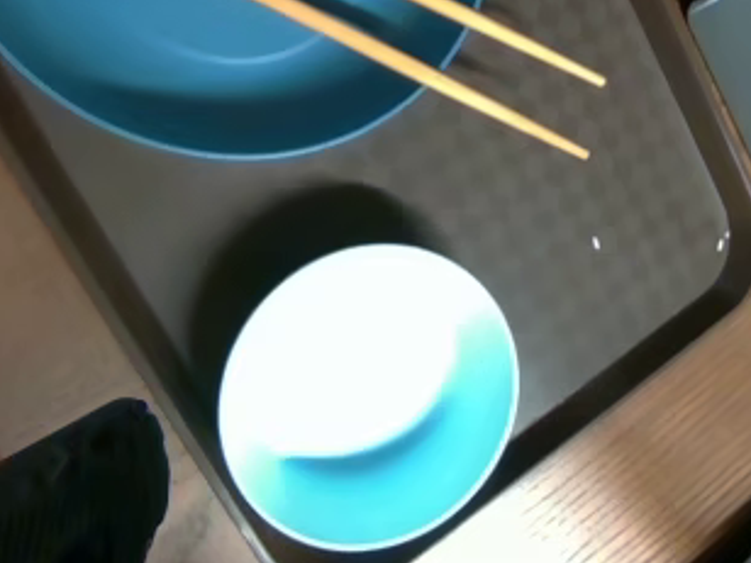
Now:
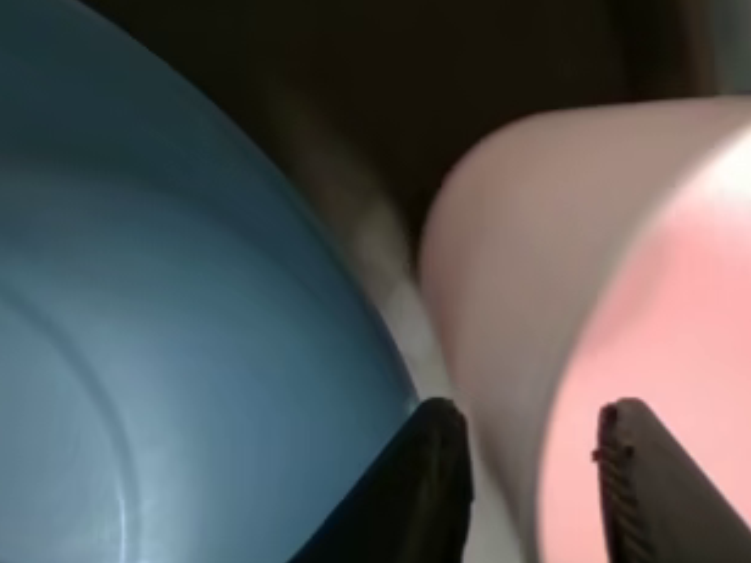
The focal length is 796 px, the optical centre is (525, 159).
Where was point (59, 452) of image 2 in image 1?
out of view
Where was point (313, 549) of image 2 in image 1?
on the gripper
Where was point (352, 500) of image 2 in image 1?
on the gripper
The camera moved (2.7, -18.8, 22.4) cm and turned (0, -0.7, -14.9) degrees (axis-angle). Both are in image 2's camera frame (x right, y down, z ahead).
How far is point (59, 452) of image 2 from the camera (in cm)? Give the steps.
Same point in image 1: out of view, so can't triangulate
Estimated depth ≈ 12.9 cm
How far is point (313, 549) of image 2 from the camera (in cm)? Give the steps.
Same point in image 1: it moves with the camera, so can't triangulate
Estimated depth ≈ 6.0 cm
